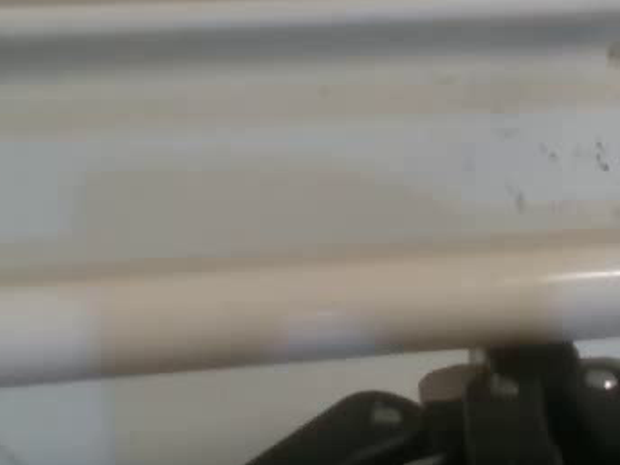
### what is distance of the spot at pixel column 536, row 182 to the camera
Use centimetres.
37.2

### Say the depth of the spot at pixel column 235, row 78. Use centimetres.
39.8

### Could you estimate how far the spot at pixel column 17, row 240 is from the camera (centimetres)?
35.3

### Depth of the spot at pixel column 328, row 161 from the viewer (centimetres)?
37.6

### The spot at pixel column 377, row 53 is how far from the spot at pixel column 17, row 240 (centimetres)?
14.9

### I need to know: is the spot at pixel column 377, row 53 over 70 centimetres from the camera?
nope

